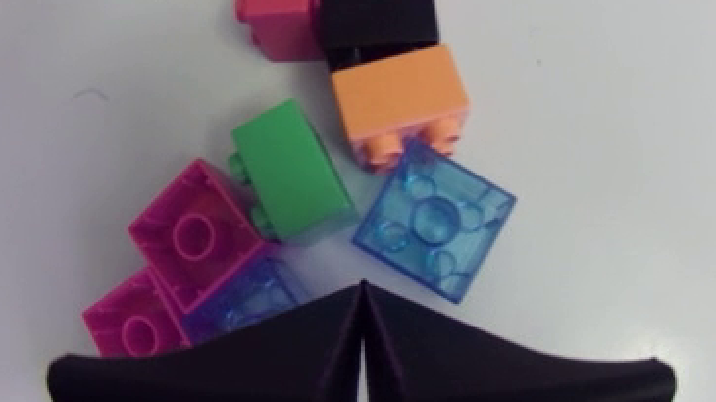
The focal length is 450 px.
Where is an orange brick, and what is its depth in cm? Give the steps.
Position in the image: (401, 95)
Opposite edges: (344, 124), (466, 93)
Span in pixels = √((466 - 344)² + (124 - 93)²) = 126 px
True span ≈ 3.2 cm
Distance from the camera = focal length · true span / span in pixels = 450 · 3.2 / 126 = 11.4 cm
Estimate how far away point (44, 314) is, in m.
0.135
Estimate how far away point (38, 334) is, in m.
0.133
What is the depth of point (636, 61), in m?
0.140
